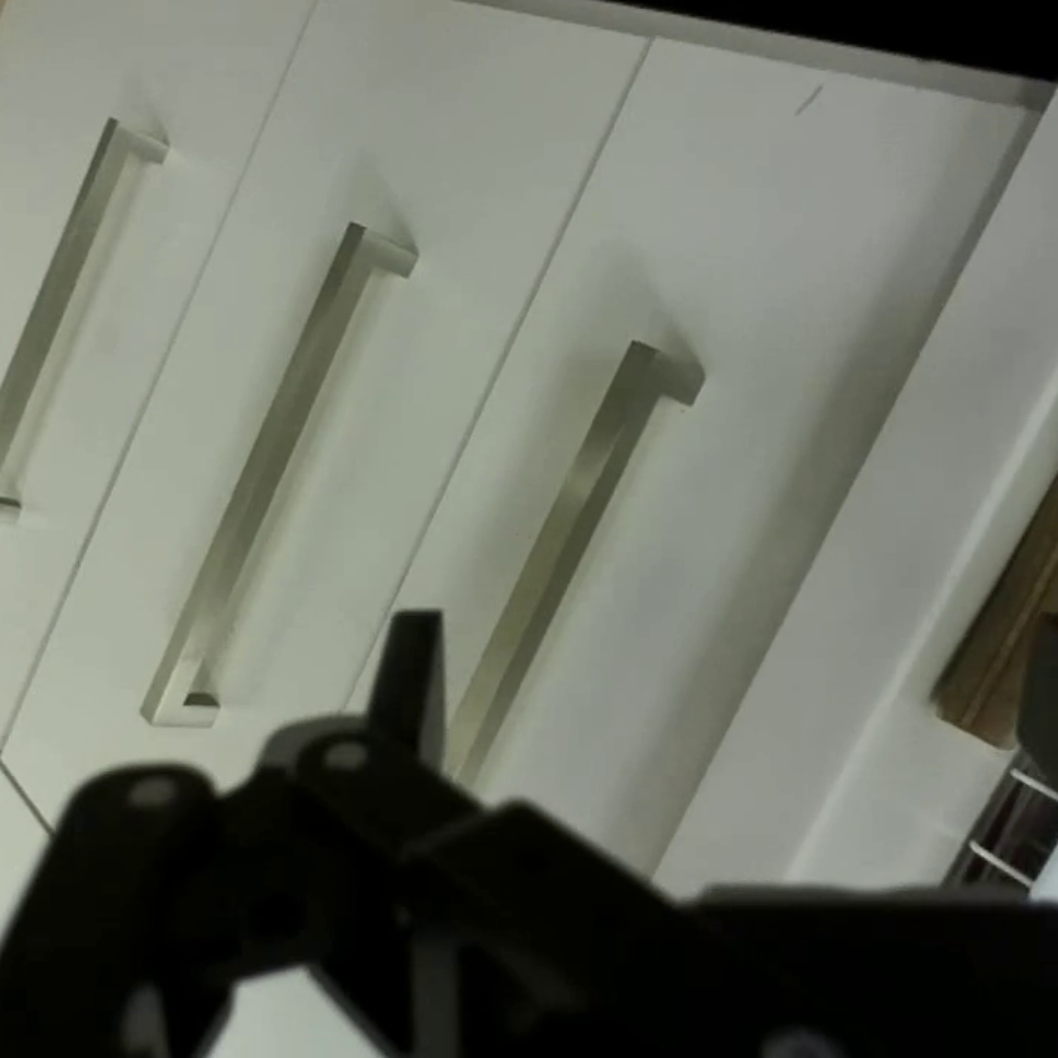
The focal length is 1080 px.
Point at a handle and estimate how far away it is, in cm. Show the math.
Pixel: (184, 700)
Edges: (170, 724), (383, 238)
Size in the image = √((383 - 170)² + (724 - 238)²) = 531 px
Physical size ≈ 23.4 cm
Depth = focal length · physical size / size in the image = 1080 · 23.4 / 531 = 47.6 cm
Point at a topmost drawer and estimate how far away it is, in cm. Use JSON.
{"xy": [125, 85], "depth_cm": 67.0}
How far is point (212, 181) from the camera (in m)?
0.588
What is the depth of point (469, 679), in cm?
41.1
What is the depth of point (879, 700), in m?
0.298
